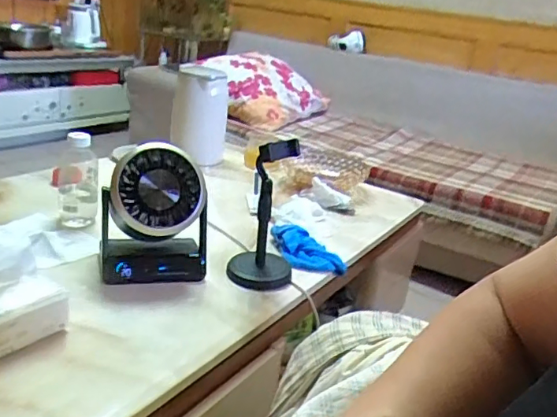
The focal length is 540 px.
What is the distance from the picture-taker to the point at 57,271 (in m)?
0.851

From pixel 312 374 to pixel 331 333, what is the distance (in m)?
0.053

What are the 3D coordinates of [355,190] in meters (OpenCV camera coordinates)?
(0.199, -0.048, 1.413)

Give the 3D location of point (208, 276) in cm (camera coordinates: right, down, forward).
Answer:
(-11.7, 11.3, 90.2)

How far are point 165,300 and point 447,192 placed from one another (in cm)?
136.0

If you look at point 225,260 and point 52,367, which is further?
point 225,260

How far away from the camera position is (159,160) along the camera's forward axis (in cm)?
85.5

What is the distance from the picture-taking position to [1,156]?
262.3 centimetres

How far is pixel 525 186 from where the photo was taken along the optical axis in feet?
6.774

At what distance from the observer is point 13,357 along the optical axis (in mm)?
643

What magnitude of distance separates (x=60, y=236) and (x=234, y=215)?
37.4 cm

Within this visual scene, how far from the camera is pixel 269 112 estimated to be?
2562 millimetres

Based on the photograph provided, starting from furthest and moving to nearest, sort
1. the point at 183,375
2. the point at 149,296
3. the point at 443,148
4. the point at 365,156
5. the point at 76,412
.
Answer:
the point at 443,148 → the point at 365,156 → the point at 149,296 → the point at 183,375 → the point at 76,412

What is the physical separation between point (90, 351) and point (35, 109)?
7.395 feet

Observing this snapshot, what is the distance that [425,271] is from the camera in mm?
1824

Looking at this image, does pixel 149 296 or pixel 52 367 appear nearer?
pixel 52 367

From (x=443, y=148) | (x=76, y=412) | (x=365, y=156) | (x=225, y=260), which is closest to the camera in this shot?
(x=76, y=412)

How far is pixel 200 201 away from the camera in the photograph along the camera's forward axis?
858 mm

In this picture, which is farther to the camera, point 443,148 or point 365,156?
point 443,148

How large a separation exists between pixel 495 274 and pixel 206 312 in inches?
19.23

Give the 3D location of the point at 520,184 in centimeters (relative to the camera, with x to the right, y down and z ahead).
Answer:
(91.2, -9.1, 208.1)

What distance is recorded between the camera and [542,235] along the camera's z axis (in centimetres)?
179.9

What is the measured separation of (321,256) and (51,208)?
22.47 inches
